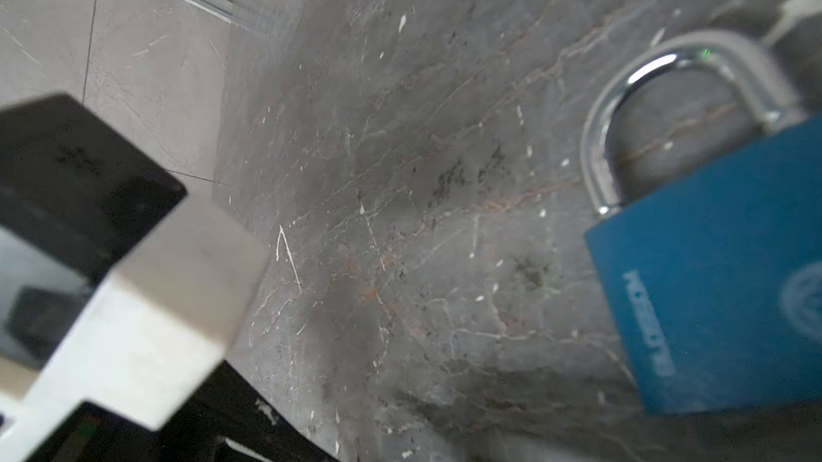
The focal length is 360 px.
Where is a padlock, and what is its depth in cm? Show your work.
Pixel: (758, 265)
Edges: (736, 33), (766, 404)
Span in the image = sqrt((766 - 736)^2 + (404 - 33)^2) = 372 px
Physical span ≈ 5.6 cm
Depth = focal length * physical span / span in the image = 360 * 5.6 / 372 = 5.4 cm
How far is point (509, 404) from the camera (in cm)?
9.9
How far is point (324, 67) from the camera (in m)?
0.23
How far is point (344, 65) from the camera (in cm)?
20.5
